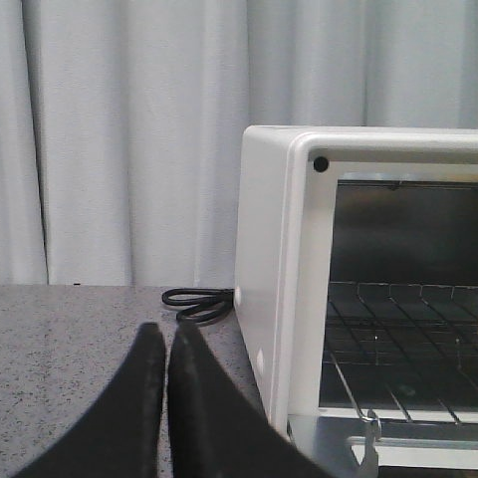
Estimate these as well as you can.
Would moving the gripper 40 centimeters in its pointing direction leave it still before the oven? no
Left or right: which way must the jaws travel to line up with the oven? To center on the oven, the arm must translate right.
